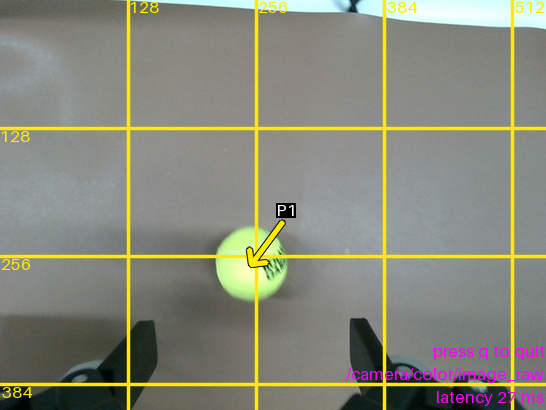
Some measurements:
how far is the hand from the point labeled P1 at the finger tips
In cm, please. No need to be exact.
13
